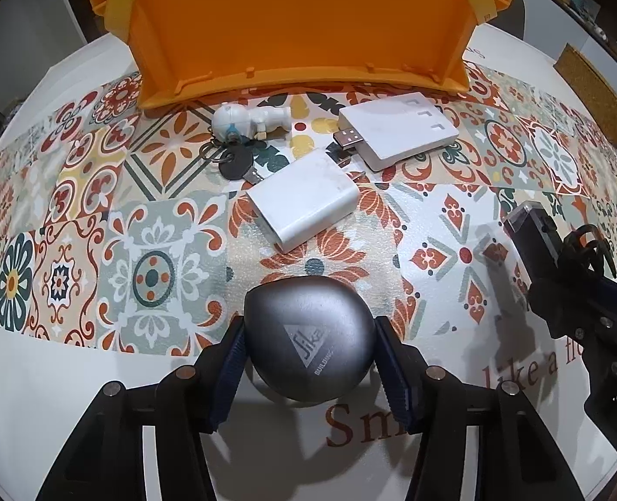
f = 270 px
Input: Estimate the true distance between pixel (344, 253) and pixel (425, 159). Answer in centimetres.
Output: 9.1
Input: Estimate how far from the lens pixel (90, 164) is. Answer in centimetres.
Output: 16.3
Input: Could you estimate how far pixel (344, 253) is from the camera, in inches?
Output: 5.5
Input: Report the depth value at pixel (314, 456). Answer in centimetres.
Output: 10.4
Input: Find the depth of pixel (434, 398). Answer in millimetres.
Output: 64
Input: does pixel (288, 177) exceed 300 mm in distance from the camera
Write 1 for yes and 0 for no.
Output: 0
